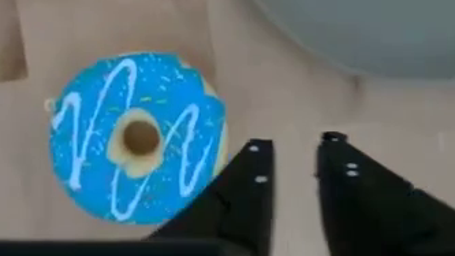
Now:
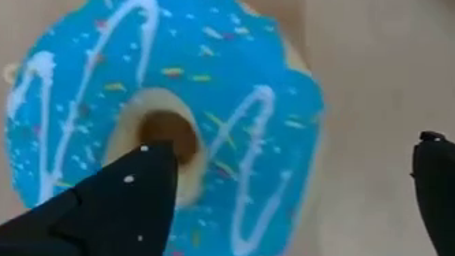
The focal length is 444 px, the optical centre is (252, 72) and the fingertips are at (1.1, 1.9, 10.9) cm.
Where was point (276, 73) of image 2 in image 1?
[199, 97]
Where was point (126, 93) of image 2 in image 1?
[120, 112]
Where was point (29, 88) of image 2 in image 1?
[66, 112]
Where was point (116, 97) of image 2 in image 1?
[115, 114]
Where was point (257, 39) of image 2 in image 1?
[189, 80]
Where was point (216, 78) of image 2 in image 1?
[169, 101]
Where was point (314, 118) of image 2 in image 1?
[220, 120]
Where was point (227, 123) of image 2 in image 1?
[174, 125]
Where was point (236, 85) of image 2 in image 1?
[179, 104]
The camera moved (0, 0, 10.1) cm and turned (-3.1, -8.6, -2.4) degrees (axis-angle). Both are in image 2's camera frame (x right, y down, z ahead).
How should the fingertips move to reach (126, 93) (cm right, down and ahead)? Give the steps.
Match in image 1: (120, 112)
Lens distortion: small
Corrected for the turn = (120, 112) rotated by (3.1, 8.6, 2.4) degrees = (189, 83)
Disparity in x = 189 − 126 = 63 px
Pixels from centre = 189 − 252 = -63 px
Depth = (focal length × move right − pixels from centre × move ahead) / disparity = (444 × 0 − (-63) × 10.1) / 63 = (0 − (-636.3)) / 63 = 636.3 / 63 = 10.1 cm
Right of the camera = (x − centre x) × depth / focal length = (126 − 252) × 10.1 / 444 = -2.9 cm
Down from the camera = (y − centre y) × depth / focal length = (93 − 72) × 10.1 / 444 = 0.5 cm
From the fingertips = (right, down, depth) − fingertips = (-2.9, 0.5, 10.1) − (1.1, 1.9, 10.9) = (-4.0, -1.4, -0.8) cm
Would closing now pinch that exact spot? maybe
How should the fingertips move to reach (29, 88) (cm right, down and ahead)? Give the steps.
Match in image 1: (66, 112)
Lens distortion: small
Corrected for the turn = (66, 112) rotated by (3.1, 8.6, 2.4) degrees = (140, 80)
Disparity in x = 140 − 29 = 111 px
Pixels from centre = 140 − 252 = -112 px
Depth = (focal length × move right − pixels from centre × move ahead) / disparity = (444 × 0 − (-112) × 10.1) / 111 = (0 − (-1131.2)) / 111 = 1131.2 / 111 = 10.2 cm
Right of the camera = (x − centre x) × depth / focal length = (29 − 252) × 10.2 / 444 = -5.1 cm
Down from the camera = (y − centre y) × depth / focal length = (88 − 72) × 10.2 / 444 = 0.4 cm
From the fingertips = (right, down, depth) − fingertips = (-5.1, 0.4, 10.2) − (1.1, 1.9, 10.9) = (-6.2, -1.5, -0.7) cm
Would closing now pinch that exact spot? no
